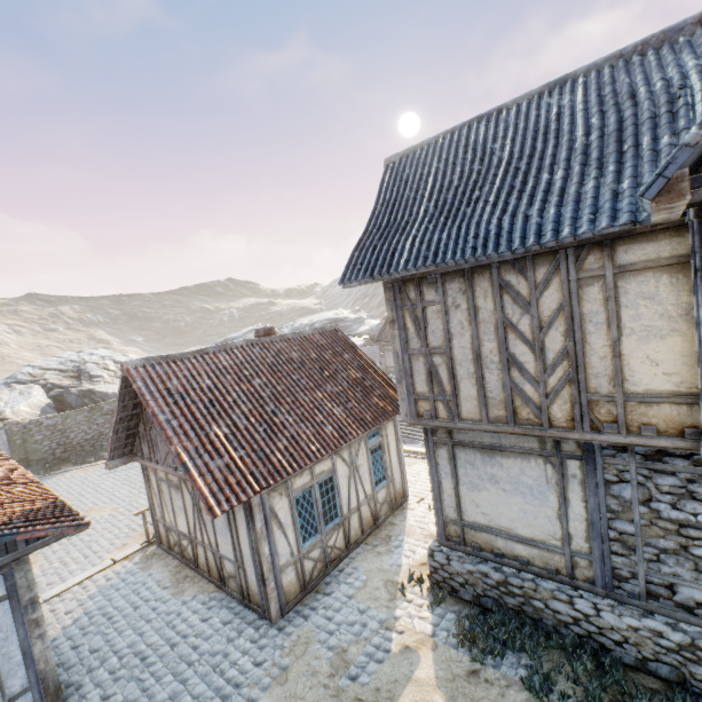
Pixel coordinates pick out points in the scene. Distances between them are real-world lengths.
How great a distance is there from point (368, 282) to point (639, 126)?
4.64 metres

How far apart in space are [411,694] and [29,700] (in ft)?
22.2

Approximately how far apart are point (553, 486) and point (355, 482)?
5222 millimetres

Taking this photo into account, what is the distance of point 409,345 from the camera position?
725cm

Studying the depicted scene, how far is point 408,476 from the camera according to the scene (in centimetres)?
1396

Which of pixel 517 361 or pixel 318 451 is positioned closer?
pixel 517 361

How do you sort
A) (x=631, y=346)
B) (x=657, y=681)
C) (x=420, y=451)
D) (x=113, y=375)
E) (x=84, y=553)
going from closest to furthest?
(x=631, y=346)
(x=657, y=681)
(x=84, y=553)
(x=420, y=451)
(x=113, y=375)

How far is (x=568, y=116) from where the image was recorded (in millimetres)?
6144

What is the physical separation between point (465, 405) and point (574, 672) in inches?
180

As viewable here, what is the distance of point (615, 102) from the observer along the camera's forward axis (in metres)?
5.70

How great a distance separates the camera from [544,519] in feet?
22.3

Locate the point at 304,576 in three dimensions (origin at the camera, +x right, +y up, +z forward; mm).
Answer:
(-1107, -5298, 8665)

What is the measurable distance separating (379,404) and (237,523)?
17.9 feet

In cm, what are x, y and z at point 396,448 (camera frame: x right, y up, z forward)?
(149, -317, 1204)

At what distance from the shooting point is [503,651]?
254 inches

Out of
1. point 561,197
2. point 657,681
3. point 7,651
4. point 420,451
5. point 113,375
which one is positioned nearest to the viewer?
point 561,197

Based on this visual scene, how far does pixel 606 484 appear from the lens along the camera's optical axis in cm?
609

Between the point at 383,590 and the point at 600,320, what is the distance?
7.36 meters

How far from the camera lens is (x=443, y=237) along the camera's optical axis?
21.0 ft

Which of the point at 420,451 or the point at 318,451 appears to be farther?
the point at 420,451

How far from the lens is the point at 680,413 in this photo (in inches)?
193

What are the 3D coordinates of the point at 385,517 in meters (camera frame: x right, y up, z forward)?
(1.05, -5.07, 11.28)
